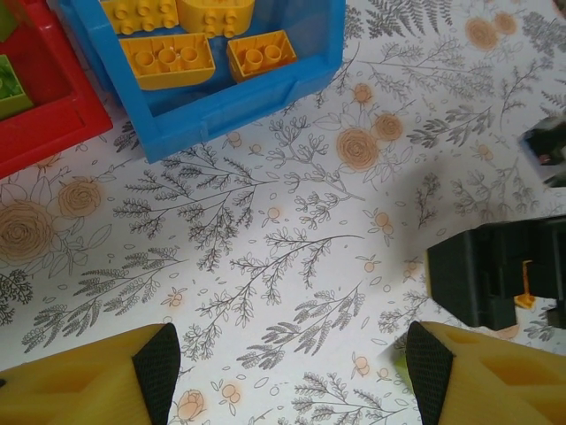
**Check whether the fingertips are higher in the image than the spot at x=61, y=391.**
yes

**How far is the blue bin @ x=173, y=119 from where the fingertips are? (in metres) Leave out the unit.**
0.163

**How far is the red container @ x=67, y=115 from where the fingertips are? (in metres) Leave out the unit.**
0.205

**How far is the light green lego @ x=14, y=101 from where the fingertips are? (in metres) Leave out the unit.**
0.245

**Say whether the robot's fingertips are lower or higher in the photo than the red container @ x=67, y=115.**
lower

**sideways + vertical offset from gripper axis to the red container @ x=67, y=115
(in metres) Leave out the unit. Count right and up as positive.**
(-0.138, 0.034)

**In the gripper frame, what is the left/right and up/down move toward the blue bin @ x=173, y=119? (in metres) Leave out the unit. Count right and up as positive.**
(-0.071, 0.031)

